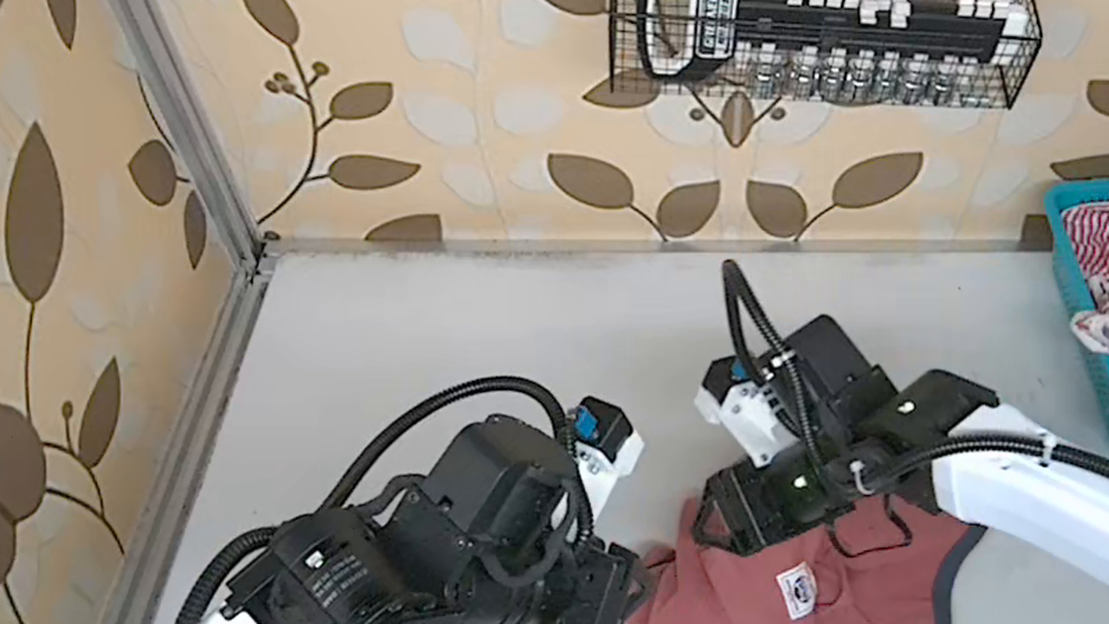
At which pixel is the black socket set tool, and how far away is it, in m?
(823, 35), 0.863 m
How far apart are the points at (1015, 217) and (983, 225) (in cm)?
4.0
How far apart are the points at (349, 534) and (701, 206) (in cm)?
80.0
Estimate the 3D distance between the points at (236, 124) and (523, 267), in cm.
35.1
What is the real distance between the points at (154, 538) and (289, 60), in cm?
51.1
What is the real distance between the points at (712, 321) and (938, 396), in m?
0.189
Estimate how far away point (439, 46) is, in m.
1.052
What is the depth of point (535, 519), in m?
0.531
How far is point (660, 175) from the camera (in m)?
1.182
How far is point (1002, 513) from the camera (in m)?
0.584
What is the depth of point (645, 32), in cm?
86.2
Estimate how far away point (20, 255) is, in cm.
85.1
